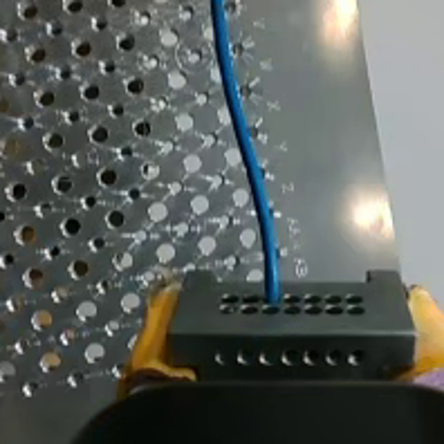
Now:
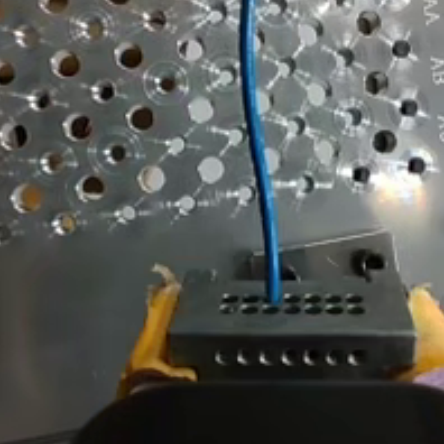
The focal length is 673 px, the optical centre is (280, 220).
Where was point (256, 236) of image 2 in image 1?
hidden
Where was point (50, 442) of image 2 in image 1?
out of view
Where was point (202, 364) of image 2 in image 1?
on the gripper
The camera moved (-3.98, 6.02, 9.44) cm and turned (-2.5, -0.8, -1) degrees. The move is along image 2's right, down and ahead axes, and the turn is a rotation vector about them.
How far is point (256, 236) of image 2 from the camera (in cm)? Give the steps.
Same point in image 1: hidden, so can't triangulate
Depth ≈ 22.8 cm
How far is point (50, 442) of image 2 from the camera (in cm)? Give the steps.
Same point in image 1: out of view, so can't triangulate
Depth ≈ 22.4 cm
